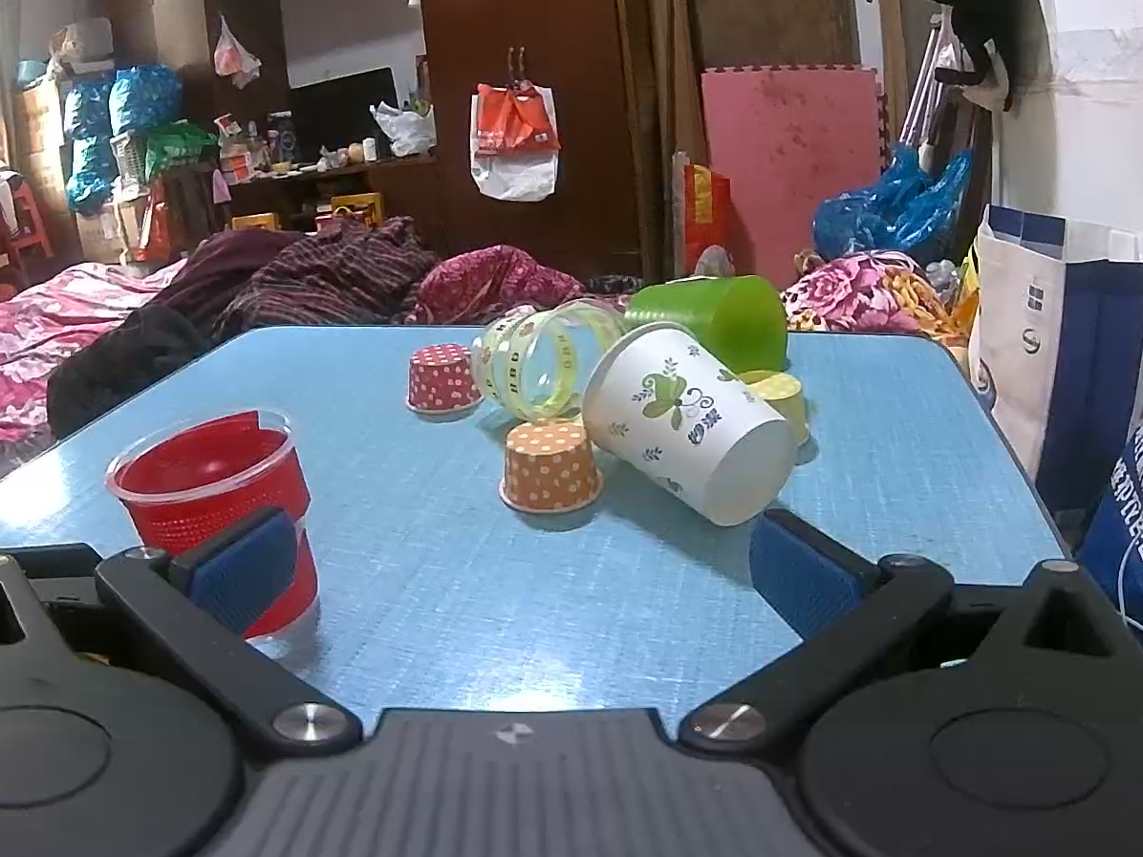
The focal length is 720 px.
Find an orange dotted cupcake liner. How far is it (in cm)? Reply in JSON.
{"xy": [550, 467], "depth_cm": 31.7}
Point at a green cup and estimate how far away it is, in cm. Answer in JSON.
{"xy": [715, 305], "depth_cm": 38.2}
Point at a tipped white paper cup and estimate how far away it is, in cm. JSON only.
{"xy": [686, 434], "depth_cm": 28.4}
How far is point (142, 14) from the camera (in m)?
3.170
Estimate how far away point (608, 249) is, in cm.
270.1
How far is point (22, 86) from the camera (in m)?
2.971
